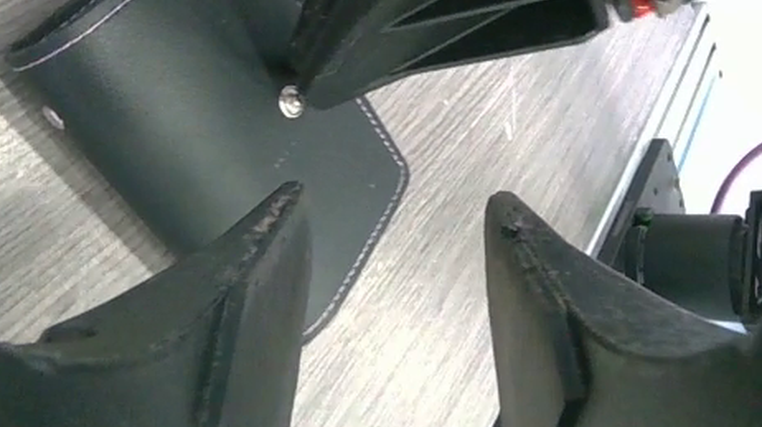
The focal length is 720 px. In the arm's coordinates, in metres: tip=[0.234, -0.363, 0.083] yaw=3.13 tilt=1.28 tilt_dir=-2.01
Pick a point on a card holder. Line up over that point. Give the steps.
Card holder: pixel (152, 63)
Where the gripper would land: (185, 212)
Offset right in the image ≈ -0.025 m
Offset up in the image ≈ 0.033 m
Image right, in the arm's axes = (cos(yaw), sin(yaw)) = (cos(3.13), sin(3.13)) = (-1.000, 0.012)
Image up, in the arm's axes = (-sin(yaw), cos(yaw)) = (-0.012, -1.000)
Move = offset right * image right + offset up * image up = -0.025 * (-1.000, 0.012) + 0.033 * (-0.012, -1.000) = (0.025, -0.033) m
Target = tip + move = (0.234, -0.363) + (0.025, -0.033) = (0.259, -0.396) m
Distance to move = sqrt(0.025^2 + (-0.033)^2) = 0.041 m
Lined up before moving (within 0.02 m)? 0.041 >= 0.02, so no
